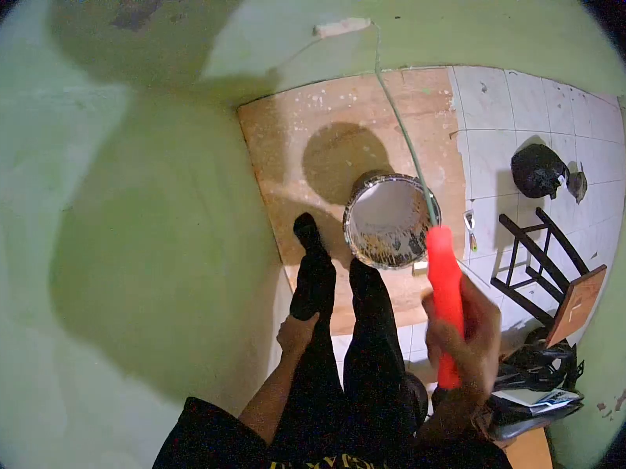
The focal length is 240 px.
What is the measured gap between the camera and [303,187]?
0.959 metres

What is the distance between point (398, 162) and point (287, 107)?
0.473 meters

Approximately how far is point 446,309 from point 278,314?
2.753ft

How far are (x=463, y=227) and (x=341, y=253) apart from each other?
574 mm

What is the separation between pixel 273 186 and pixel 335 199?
0.258 meters

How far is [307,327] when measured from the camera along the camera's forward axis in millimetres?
562

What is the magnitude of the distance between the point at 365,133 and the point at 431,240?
731 mm

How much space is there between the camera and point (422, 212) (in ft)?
2.408

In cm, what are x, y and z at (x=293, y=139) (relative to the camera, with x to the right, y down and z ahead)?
(-7.1, -36.7, 88.0)

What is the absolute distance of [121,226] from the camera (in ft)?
1.265

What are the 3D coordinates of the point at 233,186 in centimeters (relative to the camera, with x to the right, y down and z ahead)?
(-26.2, -16.1, 76.8)

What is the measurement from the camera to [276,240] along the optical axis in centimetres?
106.9

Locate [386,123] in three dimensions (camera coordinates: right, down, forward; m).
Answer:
(0.279, -0.417, 0.813)

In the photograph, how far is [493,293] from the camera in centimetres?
102.4

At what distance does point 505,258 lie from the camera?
92.0cm

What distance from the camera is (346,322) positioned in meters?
1.161

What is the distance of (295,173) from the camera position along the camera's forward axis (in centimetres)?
94.0

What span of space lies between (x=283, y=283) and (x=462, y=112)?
109.0 cm
